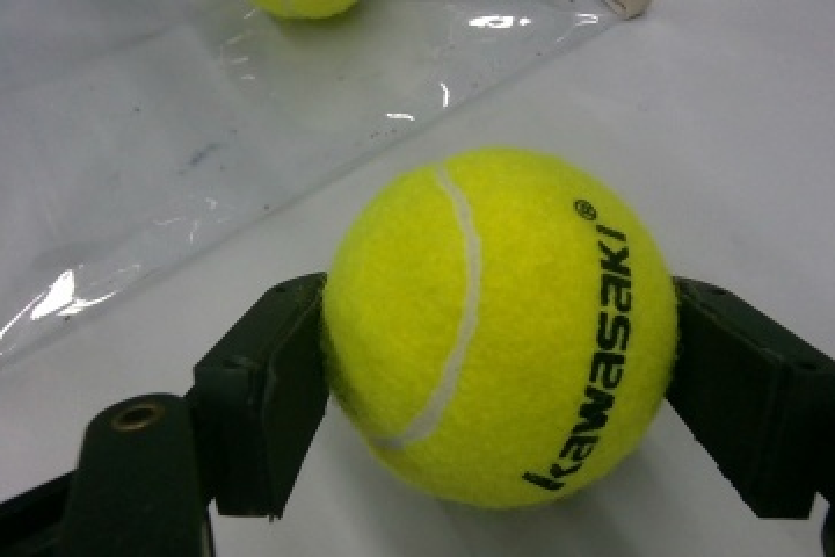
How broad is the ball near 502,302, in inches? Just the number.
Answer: 2.2
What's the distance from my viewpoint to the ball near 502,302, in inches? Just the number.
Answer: 2.6
